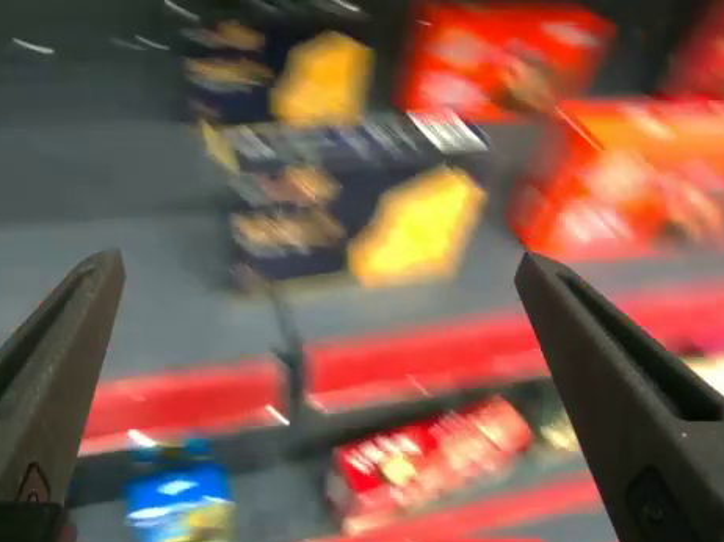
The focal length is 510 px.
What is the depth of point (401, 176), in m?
0.284
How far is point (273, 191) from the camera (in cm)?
27.3
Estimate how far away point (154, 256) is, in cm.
35.5
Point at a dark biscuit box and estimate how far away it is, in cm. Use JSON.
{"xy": [361, 198], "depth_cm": 28.8}
